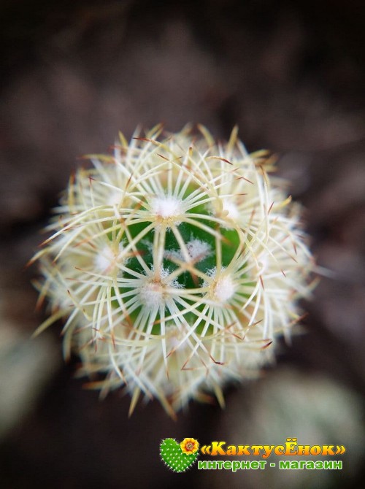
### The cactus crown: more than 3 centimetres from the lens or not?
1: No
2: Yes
2

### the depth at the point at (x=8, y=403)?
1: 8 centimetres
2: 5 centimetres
1

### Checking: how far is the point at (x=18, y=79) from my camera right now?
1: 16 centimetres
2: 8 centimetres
2

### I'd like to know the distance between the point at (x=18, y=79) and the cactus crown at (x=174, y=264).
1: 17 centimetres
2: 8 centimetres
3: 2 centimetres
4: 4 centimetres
4

